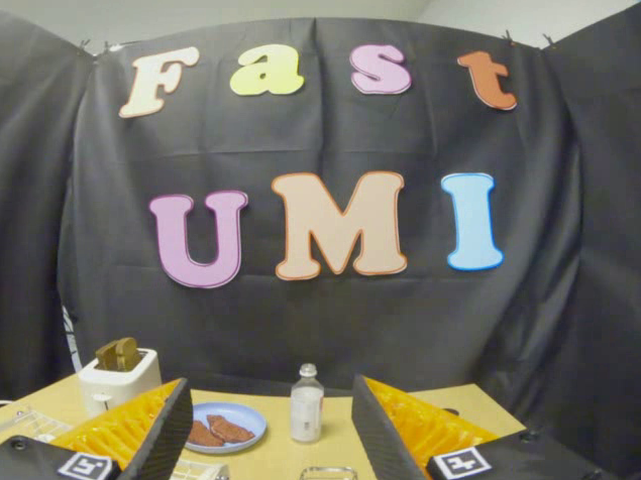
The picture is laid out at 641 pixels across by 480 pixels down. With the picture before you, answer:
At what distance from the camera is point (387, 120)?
920 millimetres

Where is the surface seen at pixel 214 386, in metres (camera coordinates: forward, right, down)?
(0.872, -0.309, 0.511)

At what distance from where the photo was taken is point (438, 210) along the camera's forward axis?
2.918 feet

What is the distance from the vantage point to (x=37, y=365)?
0.727 m

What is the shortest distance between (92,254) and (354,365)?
0.926 metres

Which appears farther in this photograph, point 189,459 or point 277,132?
point 277,132

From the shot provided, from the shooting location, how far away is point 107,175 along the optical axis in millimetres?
928

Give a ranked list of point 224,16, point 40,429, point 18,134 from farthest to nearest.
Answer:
point 224,16
point 18,134
point 40,429

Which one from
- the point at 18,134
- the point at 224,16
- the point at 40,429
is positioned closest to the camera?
the point at 40,429

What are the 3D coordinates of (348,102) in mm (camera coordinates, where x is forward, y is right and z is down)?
(929, 98, -481)

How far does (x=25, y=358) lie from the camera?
2.262 feet

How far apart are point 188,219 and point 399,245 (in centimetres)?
60.7

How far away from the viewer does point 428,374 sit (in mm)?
839

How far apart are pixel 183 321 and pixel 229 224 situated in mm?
359

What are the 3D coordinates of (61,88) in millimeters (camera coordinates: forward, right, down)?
(858, -975, -716)

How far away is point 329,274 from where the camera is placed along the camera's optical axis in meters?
0.886

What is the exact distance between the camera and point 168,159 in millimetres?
930

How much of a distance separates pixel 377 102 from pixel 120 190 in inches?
34.36

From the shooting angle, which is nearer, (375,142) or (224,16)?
(375,142)

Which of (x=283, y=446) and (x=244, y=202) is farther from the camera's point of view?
(x=244, y=202)

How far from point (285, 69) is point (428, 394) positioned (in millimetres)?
1177

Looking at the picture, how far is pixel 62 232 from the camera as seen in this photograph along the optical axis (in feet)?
3.002

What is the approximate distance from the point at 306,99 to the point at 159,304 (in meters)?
0.846
